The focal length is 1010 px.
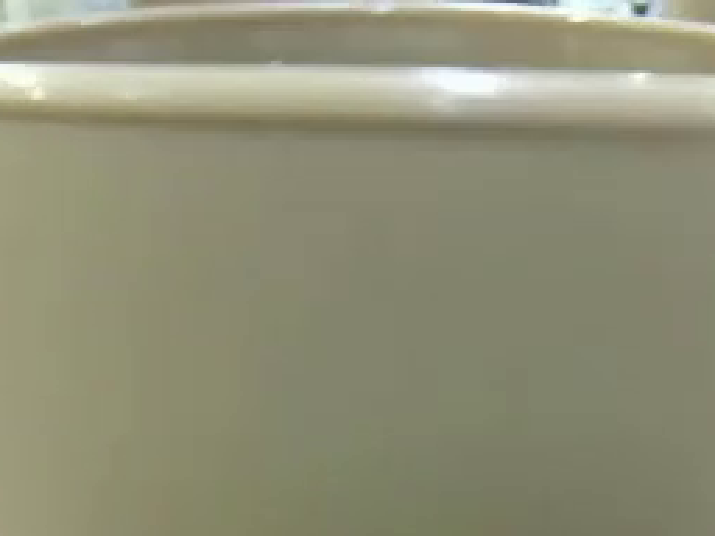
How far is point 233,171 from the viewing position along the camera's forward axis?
4.8cm

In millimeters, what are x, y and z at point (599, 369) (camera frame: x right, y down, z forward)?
(13, 5, 52)

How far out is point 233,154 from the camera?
1.90 inches

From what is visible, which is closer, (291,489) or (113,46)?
(291,489)

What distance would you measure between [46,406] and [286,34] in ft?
0.222

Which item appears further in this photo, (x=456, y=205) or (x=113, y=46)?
(x=113, y=46)

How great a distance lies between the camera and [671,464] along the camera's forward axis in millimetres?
56

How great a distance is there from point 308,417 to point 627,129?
22mm

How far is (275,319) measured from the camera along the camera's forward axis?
0.167 feet

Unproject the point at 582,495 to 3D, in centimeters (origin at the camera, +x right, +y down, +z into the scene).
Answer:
(1.3, 1.3, 5.5)

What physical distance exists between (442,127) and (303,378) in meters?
0.015

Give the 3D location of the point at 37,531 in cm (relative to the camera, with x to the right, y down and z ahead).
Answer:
(-2.1, 1.7, 6.3)

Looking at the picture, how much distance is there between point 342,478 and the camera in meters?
0.054

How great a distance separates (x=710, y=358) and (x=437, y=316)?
1.6cm

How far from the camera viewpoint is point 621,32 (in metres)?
0.108

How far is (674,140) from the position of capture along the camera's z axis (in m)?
0.048

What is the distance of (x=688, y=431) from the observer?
0.182ft

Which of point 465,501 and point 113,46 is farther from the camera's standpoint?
point 113,46

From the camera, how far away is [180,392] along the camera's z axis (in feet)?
0.176

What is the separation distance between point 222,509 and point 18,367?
0.015 meters

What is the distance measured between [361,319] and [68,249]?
1.6cm
